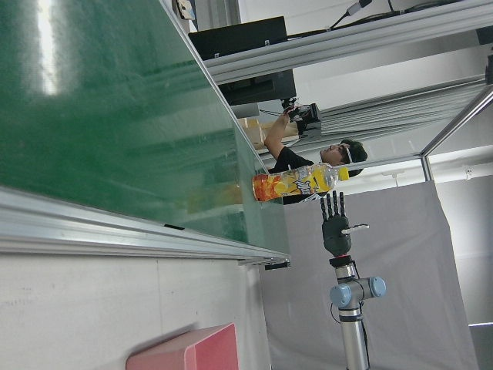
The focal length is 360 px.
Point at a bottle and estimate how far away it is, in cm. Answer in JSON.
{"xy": [310, 184], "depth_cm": 87.3}
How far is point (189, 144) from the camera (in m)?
0.401
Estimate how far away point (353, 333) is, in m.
1.253
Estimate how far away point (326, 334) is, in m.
1.707
